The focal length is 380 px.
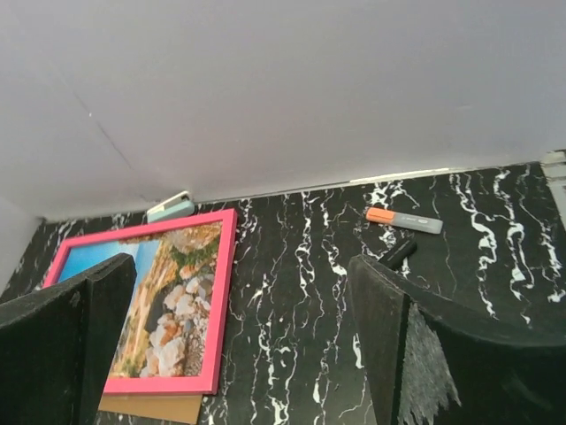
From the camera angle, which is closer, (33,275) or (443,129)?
(443,129)

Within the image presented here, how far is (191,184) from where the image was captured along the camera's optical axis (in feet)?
2.638

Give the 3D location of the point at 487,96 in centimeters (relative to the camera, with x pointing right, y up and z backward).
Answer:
(29.8, 16.8, -57.8)

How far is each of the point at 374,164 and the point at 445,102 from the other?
15.8 cm

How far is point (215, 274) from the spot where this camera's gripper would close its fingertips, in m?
0.557

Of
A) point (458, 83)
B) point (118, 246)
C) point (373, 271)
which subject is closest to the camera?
point (373, 271)

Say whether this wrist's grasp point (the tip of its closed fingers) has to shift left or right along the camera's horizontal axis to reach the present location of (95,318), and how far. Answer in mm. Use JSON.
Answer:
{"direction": "left", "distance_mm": 38}

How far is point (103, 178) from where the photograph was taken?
82.0 cm

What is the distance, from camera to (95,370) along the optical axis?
11.0cm

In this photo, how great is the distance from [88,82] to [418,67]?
526mm

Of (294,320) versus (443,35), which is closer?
(443,35)

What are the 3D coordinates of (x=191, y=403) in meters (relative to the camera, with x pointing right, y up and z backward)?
(-0.138, -0.286, -0.561)

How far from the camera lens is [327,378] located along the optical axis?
533 millimetres

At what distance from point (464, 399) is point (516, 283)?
0.549 meters

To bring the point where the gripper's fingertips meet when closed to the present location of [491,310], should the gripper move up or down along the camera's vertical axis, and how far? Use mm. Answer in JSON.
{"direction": "down", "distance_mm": 111}

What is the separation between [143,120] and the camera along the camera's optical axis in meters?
0.683

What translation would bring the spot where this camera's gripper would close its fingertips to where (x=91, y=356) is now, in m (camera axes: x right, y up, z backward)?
(-0.038, -0.023, 0.041)

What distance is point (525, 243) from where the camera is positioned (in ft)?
1.855

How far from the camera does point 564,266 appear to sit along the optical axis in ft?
1.745

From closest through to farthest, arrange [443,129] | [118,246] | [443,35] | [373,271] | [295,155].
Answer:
[373,271] < [443,35] < [443,129] < [295,155] < [118,246]

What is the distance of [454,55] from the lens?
535 mm

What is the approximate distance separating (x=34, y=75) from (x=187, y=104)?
26.9 centimetres

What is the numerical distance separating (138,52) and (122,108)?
0.125 metres

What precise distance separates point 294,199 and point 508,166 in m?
0.362

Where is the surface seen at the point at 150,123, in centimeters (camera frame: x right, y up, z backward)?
(-24.2, 16.2, -68.7)

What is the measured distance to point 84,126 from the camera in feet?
2.324

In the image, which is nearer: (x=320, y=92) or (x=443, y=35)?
(x=443, y=35)
